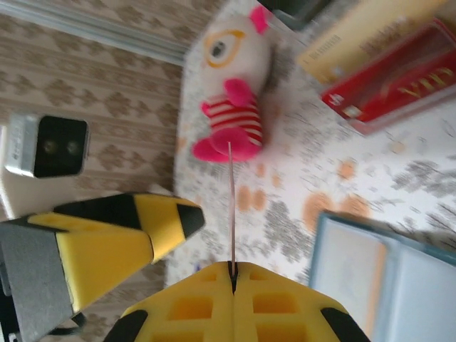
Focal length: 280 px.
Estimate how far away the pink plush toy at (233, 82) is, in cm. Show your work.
True span ≈ 18.8 cm
Edges: (226, 161), (240, 15)
Span in pixels = sqrt((240 - 226)^2 + (161 - 15)^2) = 147 px
Distance from the camera = focal length * true span / span in pixels = 280 * 18.8 / 147 = 35.8 cm
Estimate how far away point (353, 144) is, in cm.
24.8
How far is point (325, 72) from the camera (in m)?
0.21
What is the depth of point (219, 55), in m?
0.34
